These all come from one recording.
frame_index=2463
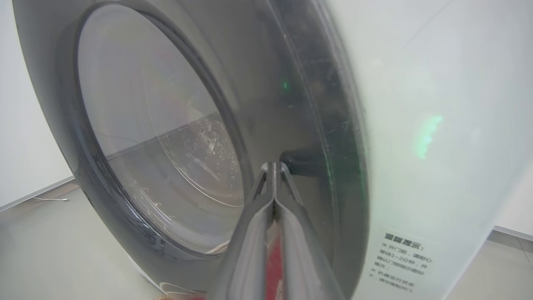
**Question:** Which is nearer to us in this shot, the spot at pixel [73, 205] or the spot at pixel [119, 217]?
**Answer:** The spot at pixel [119, 217]

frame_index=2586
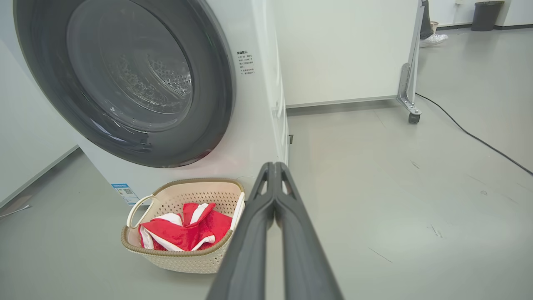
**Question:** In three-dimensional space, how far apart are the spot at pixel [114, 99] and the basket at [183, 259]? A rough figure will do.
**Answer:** About 440 millimetres

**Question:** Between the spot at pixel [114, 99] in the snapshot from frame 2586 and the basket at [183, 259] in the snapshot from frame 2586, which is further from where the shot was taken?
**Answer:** The spot at pixel [114, 99] in the snapshot from frame 2586

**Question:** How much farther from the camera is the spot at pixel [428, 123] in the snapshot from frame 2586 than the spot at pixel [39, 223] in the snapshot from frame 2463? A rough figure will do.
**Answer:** 147 millimetres

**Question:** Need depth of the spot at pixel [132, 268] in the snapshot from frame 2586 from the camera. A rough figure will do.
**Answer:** About 557 millimetres

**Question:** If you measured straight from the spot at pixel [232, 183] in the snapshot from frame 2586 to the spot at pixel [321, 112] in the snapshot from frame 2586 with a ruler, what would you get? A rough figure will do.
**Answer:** About 776 millimetres

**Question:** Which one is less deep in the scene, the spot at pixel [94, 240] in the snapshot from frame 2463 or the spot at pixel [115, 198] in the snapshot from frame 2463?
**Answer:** The spot at pixel [115, 198] in the snapshot from frame 2463

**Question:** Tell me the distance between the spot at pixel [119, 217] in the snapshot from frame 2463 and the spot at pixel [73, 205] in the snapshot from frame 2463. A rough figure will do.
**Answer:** About 764 millimetres

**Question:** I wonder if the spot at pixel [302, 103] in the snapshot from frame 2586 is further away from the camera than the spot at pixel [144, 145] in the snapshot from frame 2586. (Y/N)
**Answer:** Y

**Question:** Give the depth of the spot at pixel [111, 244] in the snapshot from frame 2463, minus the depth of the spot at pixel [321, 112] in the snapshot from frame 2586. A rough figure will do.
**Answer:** -495 millimetres

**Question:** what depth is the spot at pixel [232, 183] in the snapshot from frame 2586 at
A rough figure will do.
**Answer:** About 556 millimetres

